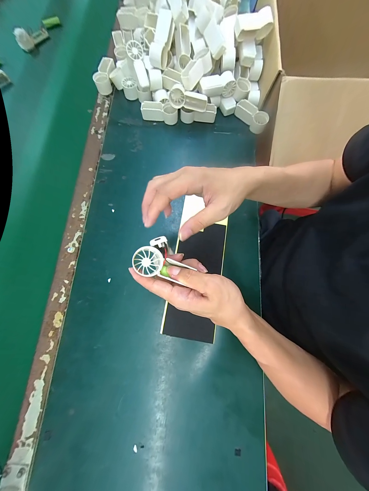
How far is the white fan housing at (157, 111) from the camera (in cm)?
43.9
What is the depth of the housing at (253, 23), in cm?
37.8
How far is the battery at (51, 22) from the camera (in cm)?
54.3
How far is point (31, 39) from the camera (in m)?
0.50
